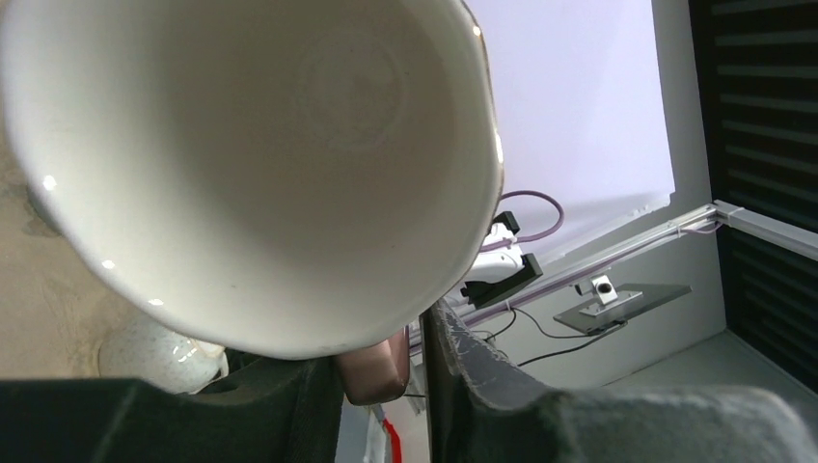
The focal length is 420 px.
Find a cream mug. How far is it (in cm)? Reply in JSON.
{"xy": [254, 139], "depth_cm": 11.2}
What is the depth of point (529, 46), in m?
0.787
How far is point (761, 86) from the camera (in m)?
1.969
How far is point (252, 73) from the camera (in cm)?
10.7
